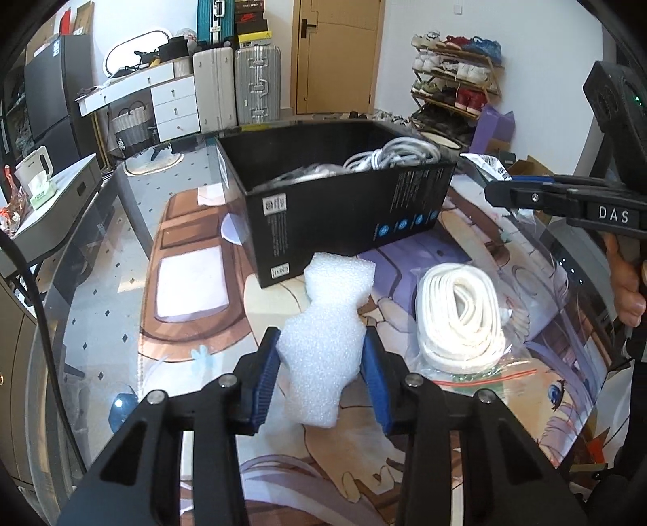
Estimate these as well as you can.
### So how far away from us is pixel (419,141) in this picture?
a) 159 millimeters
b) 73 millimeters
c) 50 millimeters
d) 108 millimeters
a

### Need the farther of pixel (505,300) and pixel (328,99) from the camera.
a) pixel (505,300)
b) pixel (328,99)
b

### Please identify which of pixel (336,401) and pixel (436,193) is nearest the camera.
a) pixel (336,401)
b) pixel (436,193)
a

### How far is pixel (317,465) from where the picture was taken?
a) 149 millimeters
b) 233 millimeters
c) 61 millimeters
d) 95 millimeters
d

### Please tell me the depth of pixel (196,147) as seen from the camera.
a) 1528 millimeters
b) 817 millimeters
a

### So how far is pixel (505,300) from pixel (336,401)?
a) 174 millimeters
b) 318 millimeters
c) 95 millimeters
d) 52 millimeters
a

